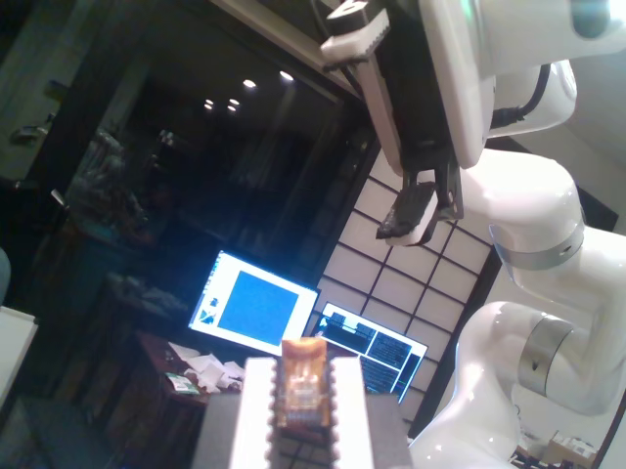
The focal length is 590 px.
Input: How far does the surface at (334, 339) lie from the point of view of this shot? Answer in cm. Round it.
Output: Roughly 281 cm.
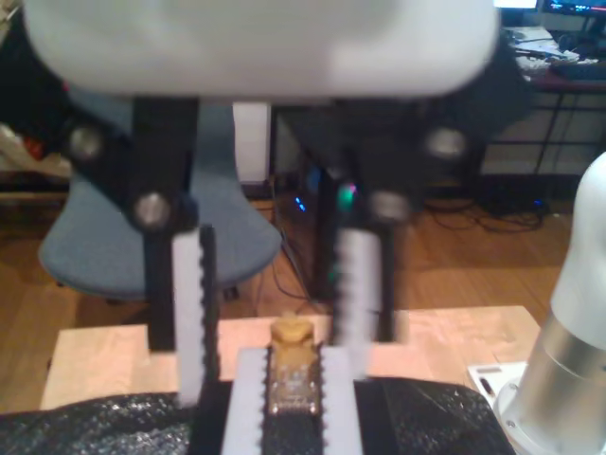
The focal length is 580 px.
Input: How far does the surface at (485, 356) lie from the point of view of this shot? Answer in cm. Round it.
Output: Roughly 73 cm.
